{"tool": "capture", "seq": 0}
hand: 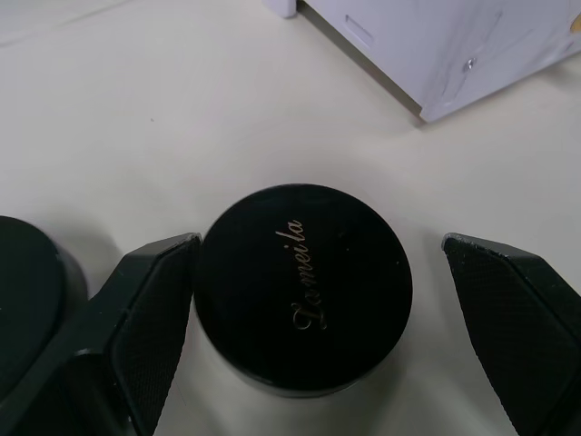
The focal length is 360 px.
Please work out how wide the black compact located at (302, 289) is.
About 0.053 m, judging by the image.
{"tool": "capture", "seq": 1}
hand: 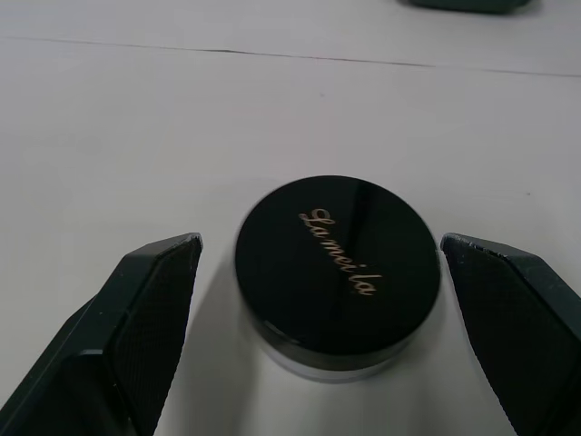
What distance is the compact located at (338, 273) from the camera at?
Looks like 0.090 m.
